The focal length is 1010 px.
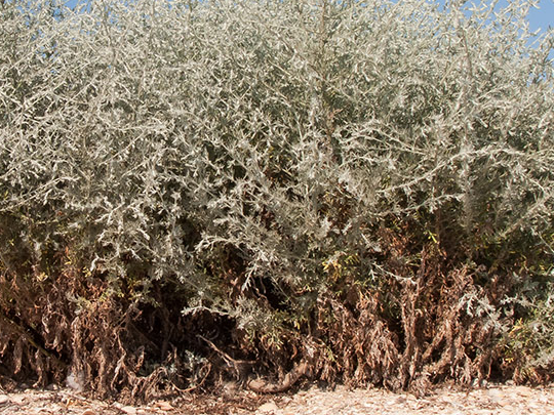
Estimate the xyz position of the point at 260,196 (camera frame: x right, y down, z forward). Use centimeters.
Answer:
(-8, -6, 486)

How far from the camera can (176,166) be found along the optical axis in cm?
493

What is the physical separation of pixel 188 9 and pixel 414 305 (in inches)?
76.1

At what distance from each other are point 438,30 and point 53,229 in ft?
7.28

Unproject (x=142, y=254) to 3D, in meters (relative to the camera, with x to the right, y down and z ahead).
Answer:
(-0.67, 0.23, 5.00)

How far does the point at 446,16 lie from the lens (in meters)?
5.21

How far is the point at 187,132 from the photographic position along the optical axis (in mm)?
4856

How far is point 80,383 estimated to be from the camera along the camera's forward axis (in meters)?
5.36

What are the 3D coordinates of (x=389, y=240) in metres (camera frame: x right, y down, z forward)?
(0.55, 0.15, 5.07)

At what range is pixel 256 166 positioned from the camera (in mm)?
4825

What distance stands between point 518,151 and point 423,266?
72cm

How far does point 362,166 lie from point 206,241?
0.85 meters

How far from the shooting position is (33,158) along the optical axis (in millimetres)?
4673

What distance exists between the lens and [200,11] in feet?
17.1

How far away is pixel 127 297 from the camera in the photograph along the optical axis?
17.2 ft

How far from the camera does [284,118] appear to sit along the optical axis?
4.95 meters

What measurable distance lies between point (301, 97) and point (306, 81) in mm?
105

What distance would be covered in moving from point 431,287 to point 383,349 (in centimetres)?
40
